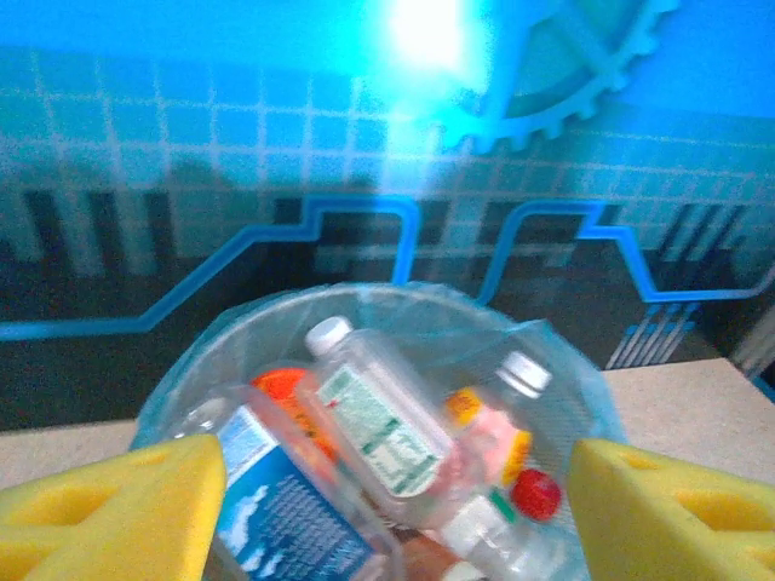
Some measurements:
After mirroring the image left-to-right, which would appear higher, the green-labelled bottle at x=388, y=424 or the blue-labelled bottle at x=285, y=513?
The green-labelled bottle

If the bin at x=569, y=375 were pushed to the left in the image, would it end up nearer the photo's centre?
Yes

